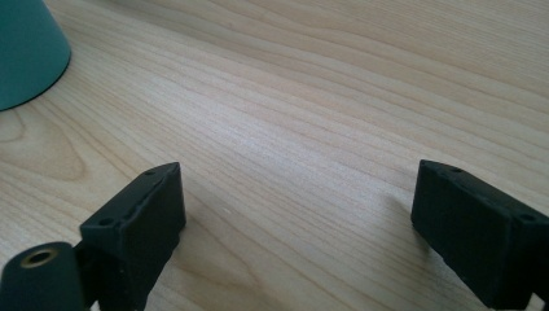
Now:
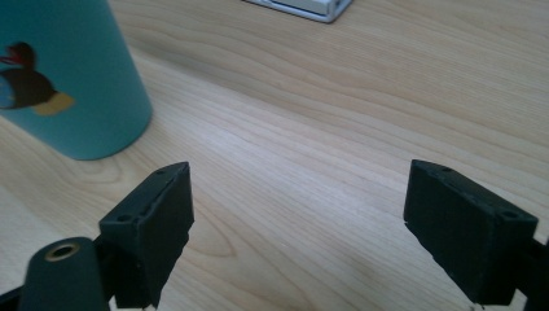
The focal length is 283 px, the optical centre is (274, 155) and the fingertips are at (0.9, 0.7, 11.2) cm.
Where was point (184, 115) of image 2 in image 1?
[111, 60]
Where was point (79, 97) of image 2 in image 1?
out of view
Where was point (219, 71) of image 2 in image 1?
[158, 10]
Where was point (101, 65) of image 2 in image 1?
out of view
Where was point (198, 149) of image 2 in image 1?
[127, 99]
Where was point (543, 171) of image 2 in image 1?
[528, 118]
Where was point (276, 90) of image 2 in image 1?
[227, 30]
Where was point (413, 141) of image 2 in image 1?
[386, 88]
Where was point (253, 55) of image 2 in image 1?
out of view
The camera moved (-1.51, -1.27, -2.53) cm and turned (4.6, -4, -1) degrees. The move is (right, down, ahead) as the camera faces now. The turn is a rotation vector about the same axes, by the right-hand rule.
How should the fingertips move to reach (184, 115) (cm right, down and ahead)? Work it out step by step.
In image 1: (111, 60)
Lens distortion: small
Corrected for the turn = (111, 60) rotated by (-4.6, 4, 1) degrees = (141, 85)
Shift in x = 141 - 184 = -43 px
Pixels from centre = 141 - 274 = -133 px
Depth = (focal length · move right - pixels from centre · move ahead) / shift = (283 · (-1.51) - (-133) · (-2.53)) / (-43) = (-427.33 - 336.49) / (-43) = -763.82 / (-43) = 17.8 cm
Right of the camera = (x - centre x) · depth / focal length = (184 - 274) · 17.8 / 283 = -5.7 cm
Down from the camera = (y - centre y) · depth / focal length = (115 - 155) · 17.8 / 283 = -2.5 cm
From the fingertips = (right, down, depth) - fingertips = (-5.7, -2.5, 17.8) - (0.9, 0.7, 11.2) = (-6.6, -3.2, 6.6) cm
Would closing now pinch that exact spot? no
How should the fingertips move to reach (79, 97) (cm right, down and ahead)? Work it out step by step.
In image 1: out of view, so can't triangulate
Estimated depth ≈ 12.5 cm
Right of the camera = (x - centre x) · depth / focal length = (79 - 274) · 12.5 / 283 = -8.6 cm
Down from the camera = (y - centre y) · depth / focal length = (97 - 155) · 12.5 / 283 = -2.6 cm
From the fingertips = (right, down, depth) - fingertips = (-8.6, -2.6, 12.5) - (0.9, 0.7, 11.2) = (-9.5, -3.3, 1.3) cm
Would closing now pinch that exact spot? no
